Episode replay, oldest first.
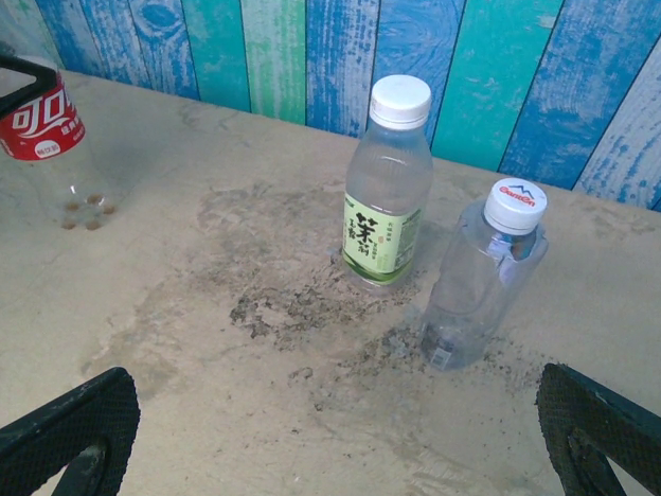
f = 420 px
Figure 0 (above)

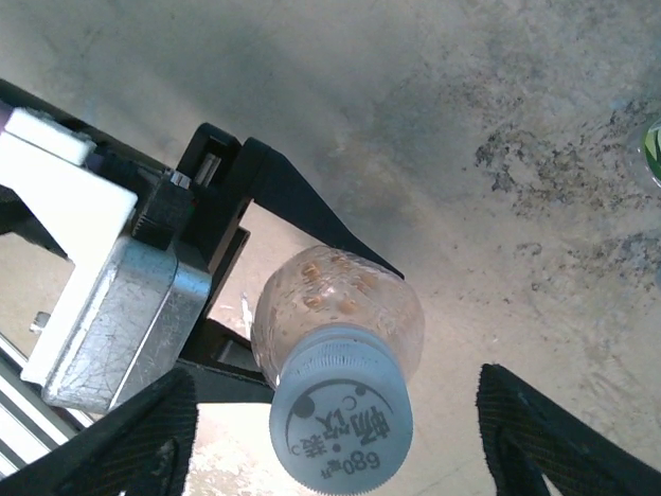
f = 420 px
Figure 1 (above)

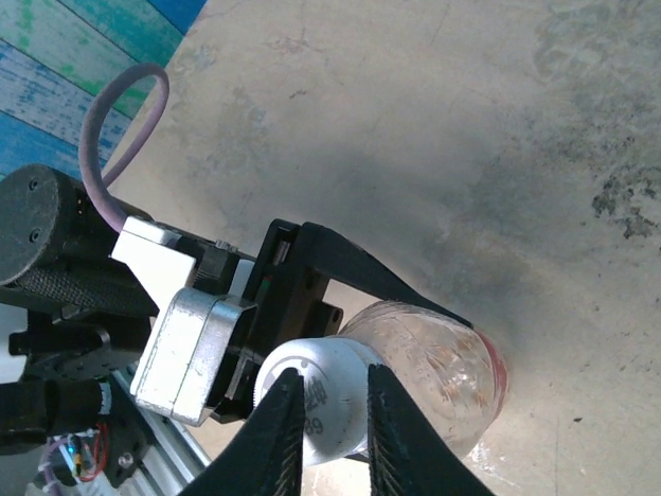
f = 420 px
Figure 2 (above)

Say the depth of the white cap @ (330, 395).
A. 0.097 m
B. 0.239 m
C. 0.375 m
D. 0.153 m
A
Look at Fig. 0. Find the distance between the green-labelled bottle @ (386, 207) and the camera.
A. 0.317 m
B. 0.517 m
A
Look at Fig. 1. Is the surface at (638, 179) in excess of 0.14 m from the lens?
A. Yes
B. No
A
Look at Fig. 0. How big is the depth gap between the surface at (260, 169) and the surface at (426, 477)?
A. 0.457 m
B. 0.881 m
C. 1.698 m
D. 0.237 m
D
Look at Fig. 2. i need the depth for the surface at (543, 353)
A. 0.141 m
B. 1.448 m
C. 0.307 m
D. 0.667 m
C
